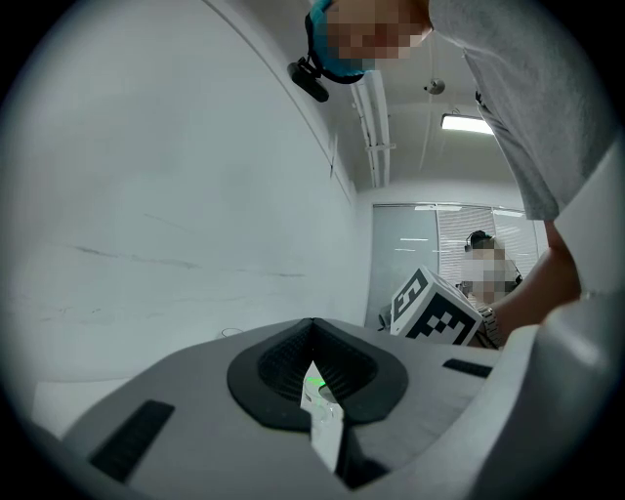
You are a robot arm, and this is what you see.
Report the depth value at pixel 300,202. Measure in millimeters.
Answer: 1015
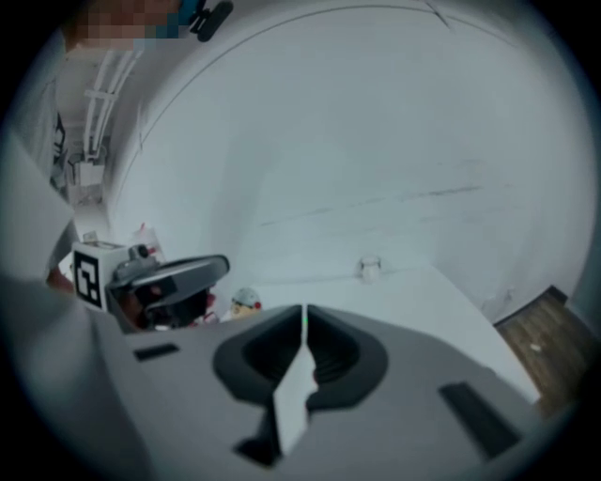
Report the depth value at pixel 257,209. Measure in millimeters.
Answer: 631
